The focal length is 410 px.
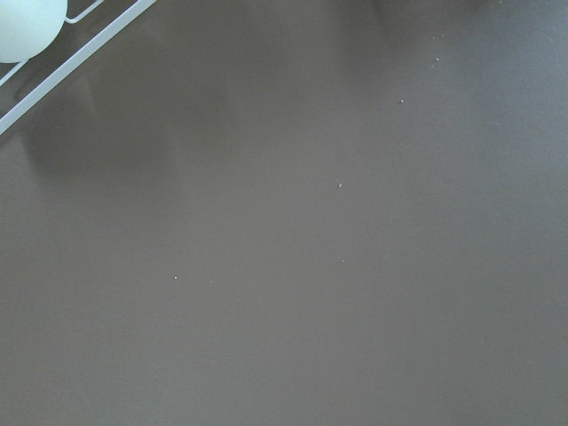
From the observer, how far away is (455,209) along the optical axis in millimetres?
360

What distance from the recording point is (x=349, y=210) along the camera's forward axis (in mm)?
359

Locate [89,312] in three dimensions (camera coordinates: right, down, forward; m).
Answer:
(-0.168, 0.084, 0.355)

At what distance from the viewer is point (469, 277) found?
0.359 meters

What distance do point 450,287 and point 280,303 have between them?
0.149m

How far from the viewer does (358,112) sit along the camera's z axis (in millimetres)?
360

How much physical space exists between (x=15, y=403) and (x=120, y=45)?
323 mm

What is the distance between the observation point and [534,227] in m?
0.360

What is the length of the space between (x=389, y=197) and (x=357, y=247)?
0.169ft

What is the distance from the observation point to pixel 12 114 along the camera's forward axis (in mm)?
354

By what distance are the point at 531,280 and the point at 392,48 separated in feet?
0.774

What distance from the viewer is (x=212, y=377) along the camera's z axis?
1.167 feet

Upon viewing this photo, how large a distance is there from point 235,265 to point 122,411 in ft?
0.519

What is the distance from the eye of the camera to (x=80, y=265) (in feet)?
1.167

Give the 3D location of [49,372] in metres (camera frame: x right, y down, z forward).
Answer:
(-0.202, 0.135, 0.354)

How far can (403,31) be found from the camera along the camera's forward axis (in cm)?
36.2

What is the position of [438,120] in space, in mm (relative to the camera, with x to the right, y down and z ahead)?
(135, -83, 361)

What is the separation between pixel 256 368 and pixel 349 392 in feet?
0.270
